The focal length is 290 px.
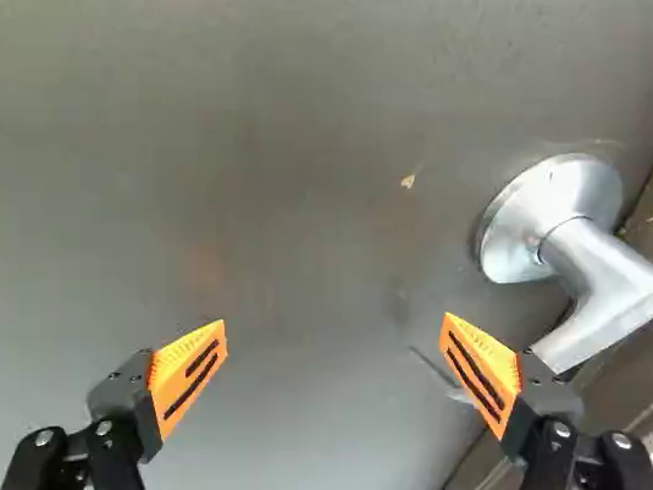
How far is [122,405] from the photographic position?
10.5 centimetres

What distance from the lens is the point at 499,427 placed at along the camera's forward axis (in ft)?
0.386

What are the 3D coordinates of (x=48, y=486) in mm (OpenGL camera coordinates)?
(-88, -76, -84)

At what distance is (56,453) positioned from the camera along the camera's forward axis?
9.2cm

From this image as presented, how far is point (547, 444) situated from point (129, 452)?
142mm

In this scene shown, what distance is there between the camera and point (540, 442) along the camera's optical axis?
3.70 inches

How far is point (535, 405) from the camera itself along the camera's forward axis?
107 mm

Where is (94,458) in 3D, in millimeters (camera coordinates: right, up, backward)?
(-76, -70, -90)

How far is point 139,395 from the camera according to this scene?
0.112 m

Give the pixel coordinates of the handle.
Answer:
[610,280]

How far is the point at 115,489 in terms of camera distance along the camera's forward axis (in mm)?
81

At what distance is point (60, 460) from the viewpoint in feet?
0.306
